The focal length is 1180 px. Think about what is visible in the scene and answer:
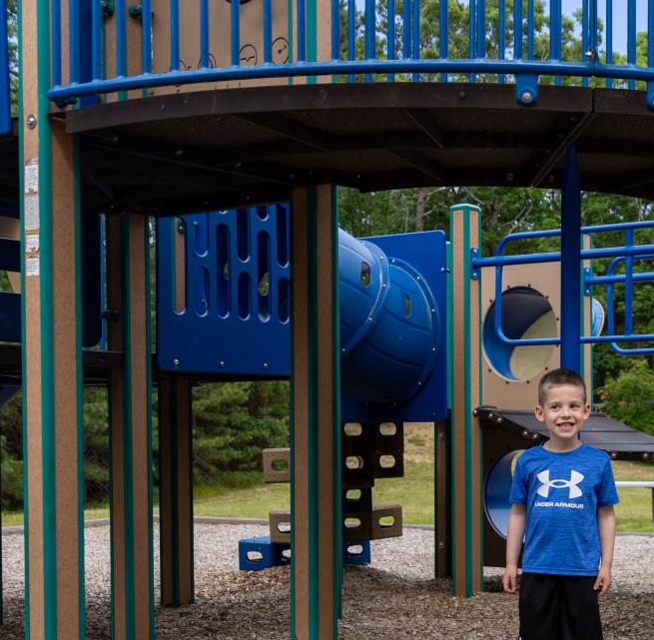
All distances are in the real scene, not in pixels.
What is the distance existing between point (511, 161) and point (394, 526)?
5523 mm

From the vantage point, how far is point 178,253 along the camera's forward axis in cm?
775

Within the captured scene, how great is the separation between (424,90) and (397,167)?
1.26 metres

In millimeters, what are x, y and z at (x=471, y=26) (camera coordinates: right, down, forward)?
(529, -1069, 4328)

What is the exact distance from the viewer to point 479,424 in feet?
30.5

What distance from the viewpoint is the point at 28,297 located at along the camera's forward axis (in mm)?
4888

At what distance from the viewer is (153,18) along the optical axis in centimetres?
557

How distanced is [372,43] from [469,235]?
5.41 meters

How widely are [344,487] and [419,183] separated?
4735 mm

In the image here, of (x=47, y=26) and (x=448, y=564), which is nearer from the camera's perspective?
(x=47, y=26)

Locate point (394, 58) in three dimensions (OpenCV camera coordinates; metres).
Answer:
(0.25, -0.96, 4.37)

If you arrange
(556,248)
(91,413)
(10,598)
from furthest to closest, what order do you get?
(556,248) > (91,413) > (10,598)

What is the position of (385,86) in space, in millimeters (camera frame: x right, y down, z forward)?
(217, -855, 4356)

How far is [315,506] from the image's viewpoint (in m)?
5.83

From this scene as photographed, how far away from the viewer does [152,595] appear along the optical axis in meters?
6.67

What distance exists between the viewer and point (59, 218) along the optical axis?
4917mm

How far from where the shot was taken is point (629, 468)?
1173 inches

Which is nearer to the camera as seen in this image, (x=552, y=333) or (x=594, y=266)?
(x=552, y=333)

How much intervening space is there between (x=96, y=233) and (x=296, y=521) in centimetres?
227

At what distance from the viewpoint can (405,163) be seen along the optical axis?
17.7 ft

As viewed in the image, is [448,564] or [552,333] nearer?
[448,564]

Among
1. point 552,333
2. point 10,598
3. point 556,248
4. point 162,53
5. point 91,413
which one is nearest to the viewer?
point 162,53

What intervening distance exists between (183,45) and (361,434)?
507 cm
